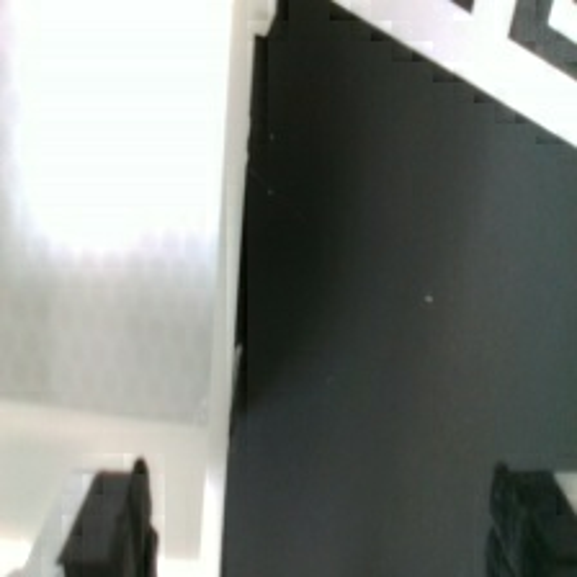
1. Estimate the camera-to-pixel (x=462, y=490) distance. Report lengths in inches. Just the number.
6.1
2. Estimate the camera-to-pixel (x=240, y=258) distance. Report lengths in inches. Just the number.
5.2
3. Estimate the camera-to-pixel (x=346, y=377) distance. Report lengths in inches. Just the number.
5.6
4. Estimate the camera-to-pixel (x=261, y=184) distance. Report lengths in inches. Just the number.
5.1
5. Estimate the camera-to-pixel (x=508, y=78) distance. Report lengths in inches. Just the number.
5.2
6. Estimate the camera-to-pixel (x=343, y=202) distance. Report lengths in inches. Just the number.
5.2
